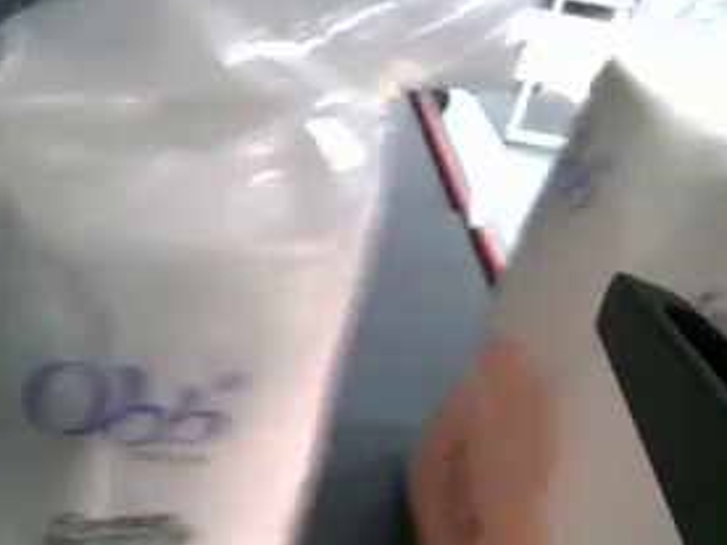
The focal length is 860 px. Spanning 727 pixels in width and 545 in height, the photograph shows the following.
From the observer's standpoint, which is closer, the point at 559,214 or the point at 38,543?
the point at 38,543

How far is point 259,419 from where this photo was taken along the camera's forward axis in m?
0.13

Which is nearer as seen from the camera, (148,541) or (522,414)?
(148,541)

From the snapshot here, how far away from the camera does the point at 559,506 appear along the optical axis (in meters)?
0.22

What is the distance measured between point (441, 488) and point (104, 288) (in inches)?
7.70

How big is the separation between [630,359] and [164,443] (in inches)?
2.66

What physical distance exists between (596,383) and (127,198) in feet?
0.46

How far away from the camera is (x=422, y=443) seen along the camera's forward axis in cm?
31.7

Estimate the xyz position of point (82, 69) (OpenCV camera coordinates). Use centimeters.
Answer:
(-4.0, -2.9, 12.1)

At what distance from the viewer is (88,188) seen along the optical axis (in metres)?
0.11

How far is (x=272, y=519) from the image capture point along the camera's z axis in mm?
149

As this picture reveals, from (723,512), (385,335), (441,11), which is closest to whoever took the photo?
(723,512)

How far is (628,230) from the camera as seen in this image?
0.21m

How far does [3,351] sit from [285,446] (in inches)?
1.89

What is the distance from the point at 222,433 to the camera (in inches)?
5.09

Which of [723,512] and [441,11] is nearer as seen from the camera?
[723,512]

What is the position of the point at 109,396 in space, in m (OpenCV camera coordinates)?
(-0.037, 0.018, 0.120)

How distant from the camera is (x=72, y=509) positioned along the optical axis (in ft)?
0.43

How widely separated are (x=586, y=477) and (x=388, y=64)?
0.382 feet

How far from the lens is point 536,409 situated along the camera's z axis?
9.32 inches

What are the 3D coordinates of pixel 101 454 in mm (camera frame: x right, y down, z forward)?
(-40, 28, 126)

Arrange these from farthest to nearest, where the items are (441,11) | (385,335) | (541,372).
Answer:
(385,335), (541,372), (441,11)
